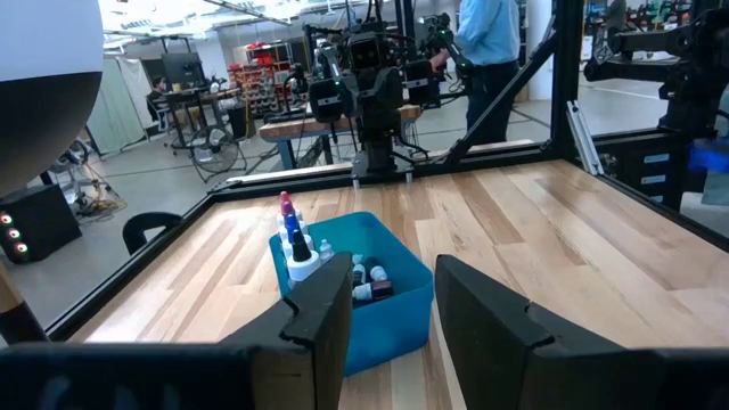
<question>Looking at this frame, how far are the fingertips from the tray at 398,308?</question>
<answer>That's about 203 millimetres.</answer>
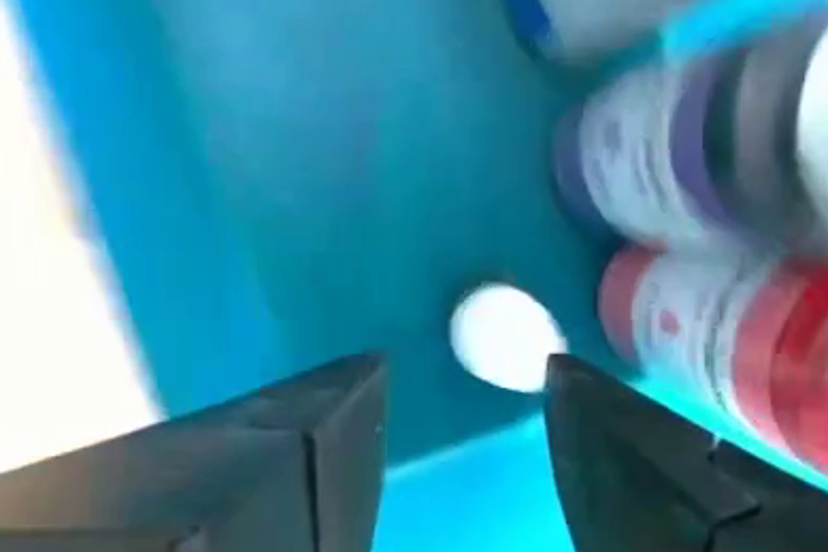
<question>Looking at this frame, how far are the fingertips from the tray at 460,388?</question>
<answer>That's about 46 millimetres.</answer>
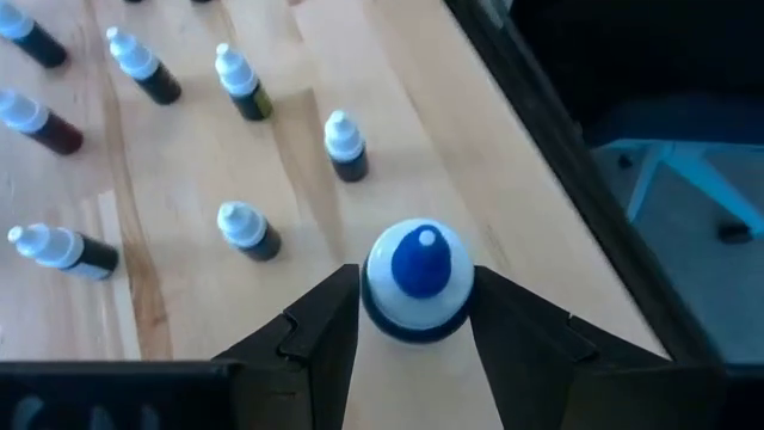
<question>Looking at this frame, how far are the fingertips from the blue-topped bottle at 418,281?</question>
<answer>That's about 18 millimetres.</answer>
